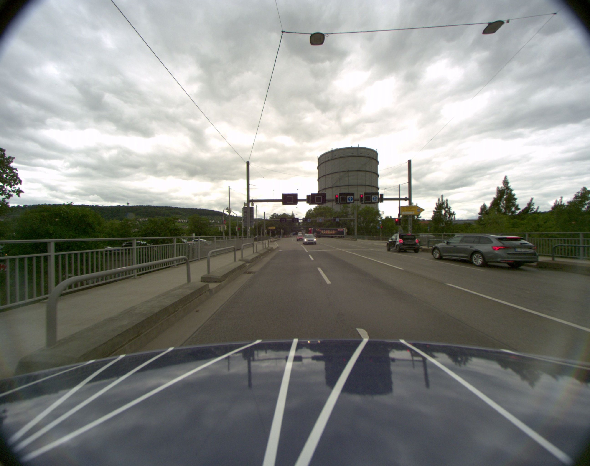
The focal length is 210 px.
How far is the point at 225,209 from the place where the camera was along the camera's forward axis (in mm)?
32615

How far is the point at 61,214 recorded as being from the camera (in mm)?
23224

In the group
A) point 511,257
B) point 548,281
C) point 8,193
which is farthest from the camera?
point 8,193

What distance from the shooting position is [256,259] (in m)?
11.8

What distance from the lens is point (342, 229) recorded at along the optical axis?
79.2 metres

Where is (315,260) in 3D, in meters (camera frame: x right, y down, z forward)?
(1.24, 1.60, 13.01)

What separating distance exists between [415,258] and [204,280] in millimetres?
12706

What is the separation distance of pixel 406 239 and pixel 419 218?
55.4 feet

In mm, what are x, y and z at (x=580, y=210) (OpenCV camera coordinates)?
(23847, -2115, 17384)

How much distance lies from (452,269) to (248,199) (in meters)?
20.8

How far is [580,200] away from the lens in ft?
56.6

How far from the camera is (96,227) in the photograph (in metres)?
26.0

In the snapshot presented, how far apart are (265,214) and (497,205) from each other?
45.9 m

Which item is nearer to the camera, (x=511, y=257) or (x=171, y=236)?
(x=511, y=257)

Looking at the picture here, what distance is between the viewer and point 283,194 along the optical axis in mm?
24383

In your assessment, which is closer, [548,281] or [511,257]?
[548,281]

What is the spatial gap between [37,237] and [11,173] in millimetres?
14709

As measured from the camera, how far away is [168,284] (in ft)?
21.3

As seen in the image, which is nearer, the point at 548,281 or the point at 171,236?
the point at 548,281

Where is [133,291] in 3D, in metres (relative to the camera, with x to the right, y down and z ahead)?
(-4.54, 1.55, 5.76)

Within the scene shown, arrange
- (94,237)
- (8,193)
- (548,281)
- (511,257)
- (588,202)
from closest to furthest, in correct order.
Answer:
(548,281) < (511,257) < (588,202) < (94,237) < (8,193)

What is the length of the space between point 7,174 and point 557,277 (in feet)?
170

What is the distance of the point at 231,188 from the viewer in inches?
1653
